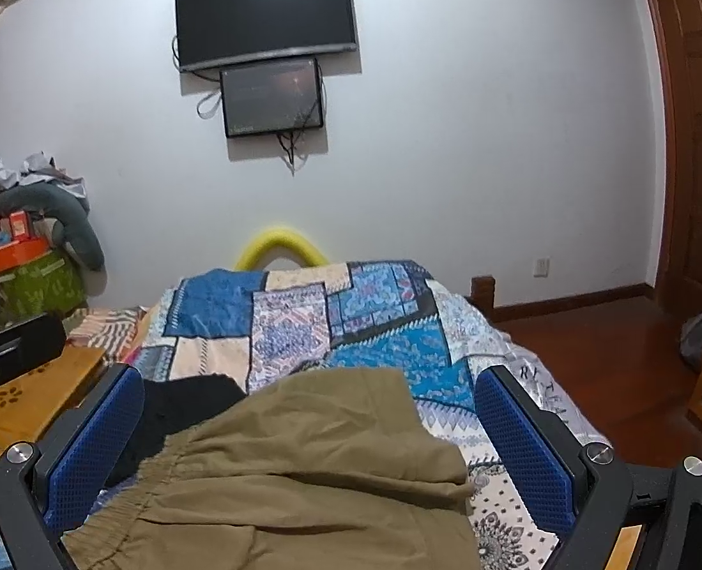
- Depth to the dark garment at (185,406), please. (Unit: cm) Digits only.
= 62.6
- Depth estimate for the spot at pixel (421,498), please. (Unit: cm) Digits only.
= 37.6
- For the log: distance between the bed at (370,310) and the spot at pixel (421,498)? (Unit: cm) Digits only.
= 49.7
- Find the real distance, not the image one, between the cluttered green bag at (19,278) and the dark garment at (185,406). (Unit: cm) Digits only.
= 118.3
- whats closer to the camera the bed at (370,310) or the cluttered green bag at (19,278)
= bed
